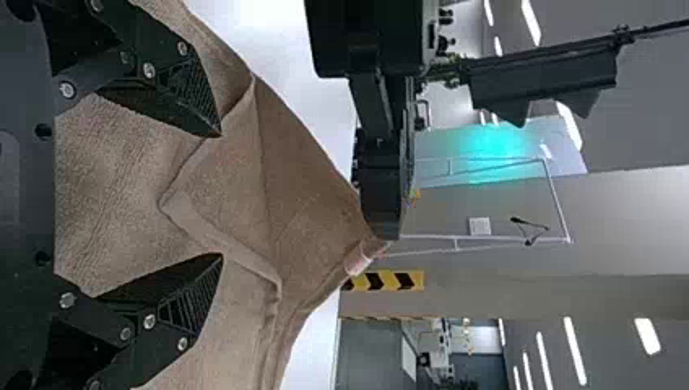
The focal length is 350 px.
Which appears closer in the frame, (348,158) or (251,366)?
(251,366)

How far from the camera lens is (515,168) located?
2.376 meters

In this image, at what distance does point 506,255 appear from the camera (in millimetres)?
2035

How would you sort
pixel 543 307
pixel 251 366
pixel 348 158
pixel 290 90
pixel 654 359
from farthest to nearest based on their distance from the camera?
pixel 654 359, pixel 543 307, pixel 348 158, pixel 290 90, pixel 251 366

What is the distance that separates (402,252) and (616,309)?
143.7 cm

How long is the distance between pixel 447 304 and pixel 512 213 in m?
0.743

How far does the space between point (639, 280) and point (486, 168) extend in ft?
3.335

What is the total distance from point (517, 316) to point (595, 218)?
35.40 inches

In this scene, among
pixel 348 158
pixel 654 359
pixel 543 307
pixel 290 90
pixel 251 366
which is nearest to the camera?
pixel 251 366

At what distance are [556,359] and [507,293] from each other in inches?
227.02

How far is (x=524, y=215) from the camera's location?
7.072 feet

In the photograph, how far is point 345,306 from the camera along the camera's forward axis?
2618 millimetres

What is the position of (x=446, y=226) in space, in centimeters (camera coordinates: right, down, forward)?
(61.5, 21.2, 225.5)

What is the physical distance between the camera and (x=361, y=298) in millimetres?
2419

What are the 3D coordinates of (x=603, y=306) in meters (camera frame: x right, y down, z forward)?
(1.595, 0.709, 2.195)

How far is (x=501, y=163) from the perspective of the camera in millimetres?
2413

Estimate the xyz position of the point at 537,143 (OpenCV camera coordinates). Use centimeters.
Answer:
(131.9, -35.1, 247.3)

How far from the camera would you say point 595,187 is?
2120 mm

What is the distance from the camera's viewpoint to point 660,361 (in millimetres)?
3138

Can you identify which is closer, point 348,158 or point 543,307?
point 348,158

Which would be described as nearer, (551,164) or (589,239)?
(589,239)

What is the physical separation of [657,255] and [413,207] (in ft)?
4.347

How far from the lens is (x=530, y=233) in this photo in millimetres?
2075
